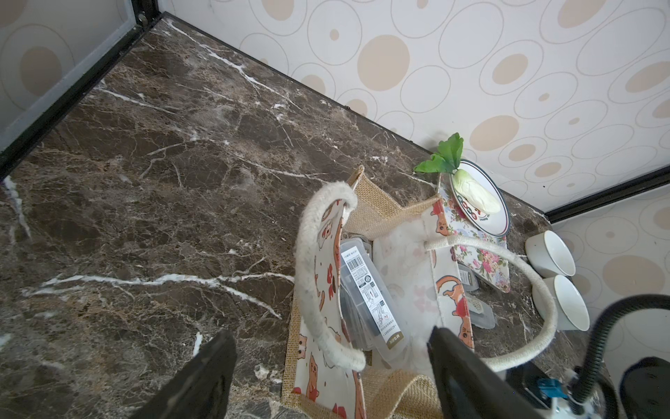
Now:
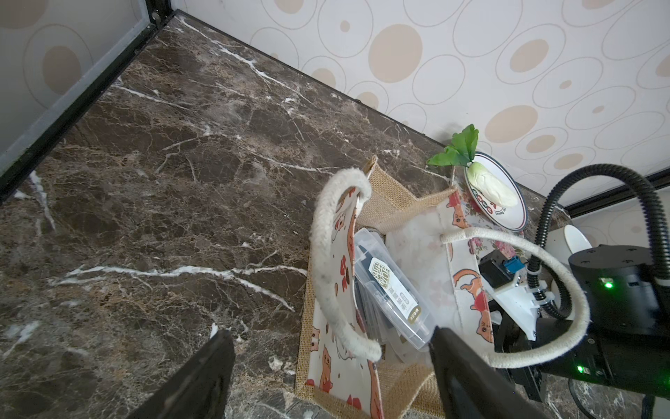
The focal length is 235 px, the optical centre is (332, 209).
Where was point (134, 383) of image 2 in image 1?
[113, 396]
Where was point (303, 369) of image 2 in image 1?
[289, 378]
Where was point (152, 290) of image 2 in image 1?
[134, 299]
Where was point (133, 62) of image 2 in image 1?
[117, 64]
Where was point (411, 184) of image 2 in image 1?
[399, 190]
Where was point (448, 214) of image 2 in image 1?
[432, 222]
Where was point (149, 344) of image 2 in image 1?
[130, 355]
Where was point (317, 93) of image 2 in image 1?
[306, 99]
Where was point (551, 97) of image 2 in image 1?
[531, 108]
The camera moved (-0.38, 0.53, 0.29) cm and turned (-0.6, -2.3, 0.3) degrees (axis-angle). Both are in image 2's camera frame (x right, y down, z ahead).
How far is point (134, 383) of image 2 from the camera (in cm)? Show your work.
Same point in image 1: (113, 396)
Lens distortion: small, but non-square pixels can throw off triangulation
Estimated depth: about 21.6 cm
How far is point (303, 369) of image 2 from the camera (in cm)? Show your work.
Same point in image 1: (289, 378)
Lens distortion: small, but non-square pixels can throw off triangulation
Estimated depth: about 27.4 cm
